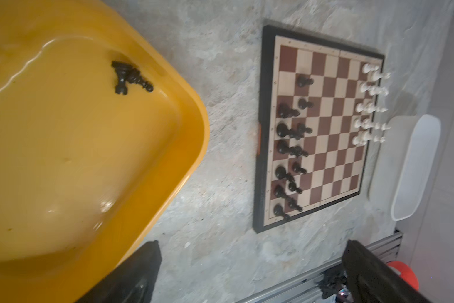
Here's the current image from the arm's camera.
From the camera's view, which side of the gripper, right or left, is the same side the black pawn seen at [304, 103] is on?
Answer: right
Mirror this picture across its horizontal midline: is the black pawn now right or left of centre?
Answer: right
